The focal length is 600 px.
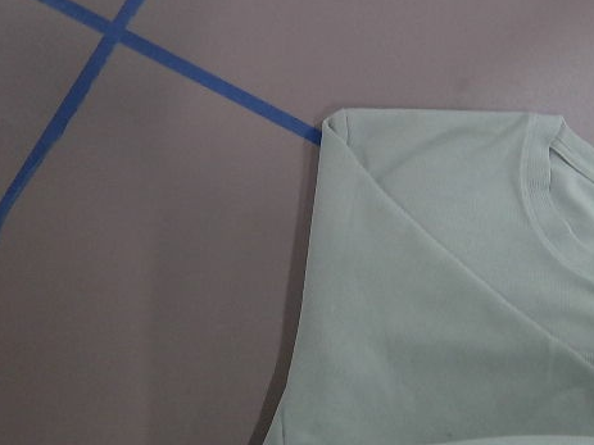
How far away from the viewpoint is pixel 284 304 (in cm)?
37.4

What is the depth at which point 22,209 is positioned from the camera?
356mm

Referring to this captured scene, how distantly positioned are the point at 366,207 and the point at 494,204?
0.094m

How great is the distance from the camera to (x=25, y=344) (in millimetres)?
345

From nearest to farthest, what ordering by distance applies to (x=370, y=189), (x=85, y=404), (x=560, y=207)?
(x=85, y=404)
(x=370, y=189)
(x=560, y=207)

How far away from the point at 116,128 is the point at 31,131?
0.048m

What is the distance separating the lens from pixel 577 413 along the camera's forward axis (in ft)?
1.305

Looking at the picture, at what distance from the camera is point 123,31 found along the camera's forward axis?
38.1 cm

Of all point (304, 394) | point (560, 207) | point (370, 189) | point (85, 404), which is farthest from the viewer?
point (560, 207)

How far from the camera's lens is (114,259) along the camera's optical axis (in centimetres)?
36.0

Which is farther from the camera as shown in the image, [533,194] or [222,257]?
[533,194]

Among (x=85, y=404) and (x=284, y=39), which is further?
(x=284, y=39)

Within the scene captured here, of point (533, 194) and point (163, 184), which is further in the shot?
point (533, 194)

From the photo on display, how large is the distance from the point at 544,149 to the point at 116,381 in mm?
325

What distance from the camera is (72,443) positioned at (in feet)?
1.119

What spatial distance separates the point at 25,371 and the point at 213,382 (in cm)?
10.4

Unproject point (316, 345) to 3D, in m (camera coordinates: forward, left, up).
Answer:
(0.373, -0.012, -0.076)

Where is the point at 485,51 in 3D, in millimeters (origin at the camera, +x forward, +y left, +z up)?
(428, -138, 125)

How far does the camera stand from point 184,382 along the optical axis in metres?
0.356

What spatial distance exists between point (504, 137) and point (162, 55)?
0.792 feet

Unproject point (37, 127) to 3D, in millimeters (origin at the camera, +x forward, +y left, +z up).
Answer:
(361, 154, 57)

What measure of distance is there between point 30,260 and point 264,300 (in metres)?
0.138

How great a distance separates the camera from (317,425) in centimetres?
36.6
